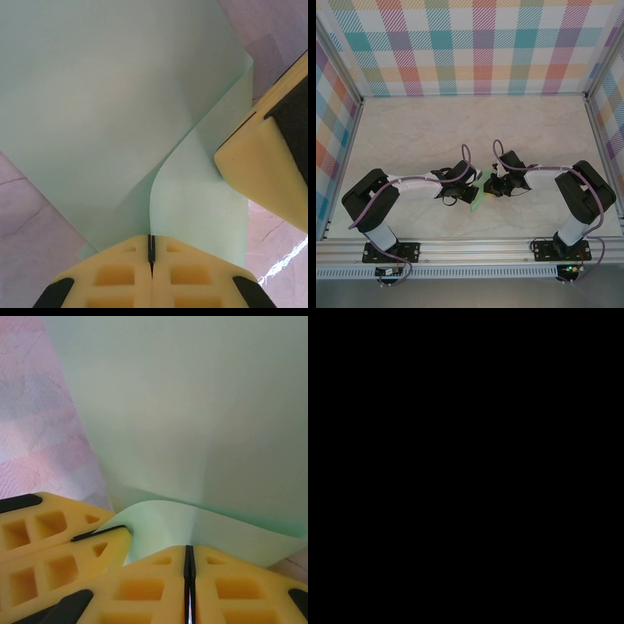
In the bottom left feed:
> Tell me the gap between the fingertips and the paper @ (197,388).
about 5.6 centimeters
